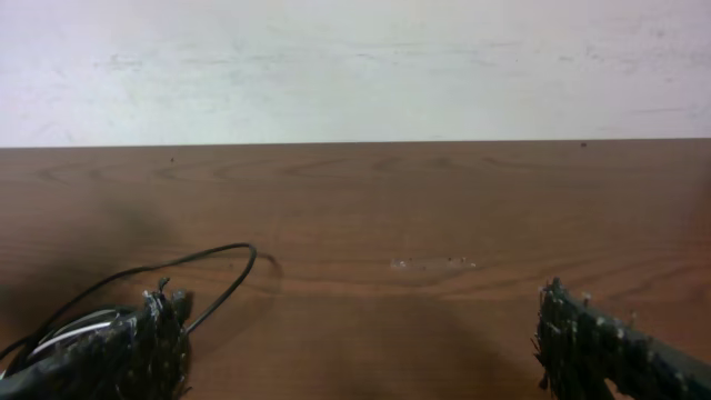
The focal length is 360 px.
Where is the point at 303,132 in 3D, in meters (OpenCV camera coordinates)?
(-0.081, -0.110, 0.609)

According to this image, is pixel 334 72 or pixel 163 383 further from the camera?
pixel 334 72

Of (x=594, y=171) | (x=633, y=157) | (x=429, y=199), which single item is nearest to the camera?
(x=429, y=199)

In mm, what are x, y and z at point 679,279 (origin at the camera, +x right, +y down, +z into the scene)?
(290, 72, 317)

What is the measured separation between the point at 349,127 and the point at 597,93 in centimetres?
39.2

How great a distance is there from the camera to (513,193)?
0.450 meters

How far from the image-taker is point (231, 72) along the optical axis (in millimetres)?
563

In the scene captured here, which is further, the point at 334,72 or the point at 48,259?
the point at 334,72

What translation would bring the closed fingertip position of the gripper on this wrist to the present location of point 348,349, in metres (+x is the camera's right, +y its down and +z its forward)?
(-0.003, 0.081, 0.180)

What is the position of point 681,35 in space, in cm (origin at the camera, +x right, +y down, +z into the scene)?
(47.3, -23.4, 51.4)

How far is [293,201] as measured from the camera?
0.459 m

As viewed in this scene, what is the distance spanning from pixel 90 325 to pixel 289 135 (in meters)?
0.404

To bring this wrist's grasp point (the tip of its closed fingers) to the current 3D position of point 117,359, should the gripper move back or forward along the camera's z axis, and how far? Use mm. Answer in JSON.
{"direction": "back", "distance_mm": 23}

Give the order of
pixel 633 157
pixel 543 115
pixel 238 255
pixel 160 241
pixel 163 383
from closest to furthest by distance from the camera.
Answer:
1. pixel 163 383
2. pixel 238 255
3. pixel 160 241
4. pixel 633 157
5. pixel 543 115

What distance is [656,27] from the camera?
511mm

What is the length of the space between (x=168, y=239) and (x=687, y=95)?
76.8 centimetres

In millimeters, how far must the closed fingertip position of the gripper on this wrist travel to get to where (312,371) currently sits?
191

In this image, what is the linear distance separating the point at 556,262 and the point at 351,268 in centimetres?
19.6

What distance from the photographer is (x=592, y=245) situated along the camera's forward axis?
361mm

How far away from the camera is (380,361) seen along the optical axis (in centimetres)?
26.5

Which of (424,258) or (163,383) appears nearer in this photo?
(163,383)

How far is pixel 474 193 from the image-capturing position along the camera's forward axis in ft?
1.490

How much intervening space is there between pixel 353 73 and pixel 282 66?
0.110 m

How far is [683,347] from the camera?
10.31 inches

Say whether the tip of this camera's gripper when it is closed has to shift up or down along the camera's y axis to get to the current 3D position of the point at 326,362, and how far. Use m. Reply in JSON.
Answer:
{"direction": "down", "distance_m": 0.087}

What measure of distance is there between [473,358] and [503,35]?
45.8 centimetres

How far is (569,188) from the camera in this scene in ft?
1.488
